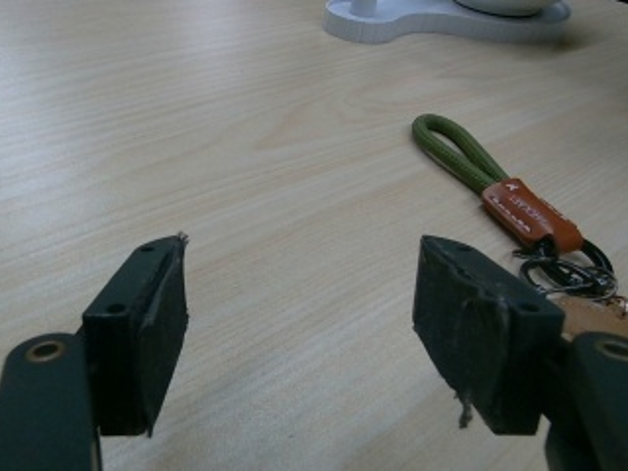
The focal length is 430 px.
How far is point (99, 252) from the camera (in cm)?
15.6
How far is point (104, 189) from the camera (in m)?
0.180
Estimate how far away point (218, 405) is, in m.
0.121
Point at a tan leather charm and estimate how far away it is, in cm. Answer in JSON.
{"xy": [591, 316], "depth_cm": 14.6}
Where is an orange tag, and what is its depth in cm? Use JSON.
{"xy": [528, 216], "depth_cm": 17.4}
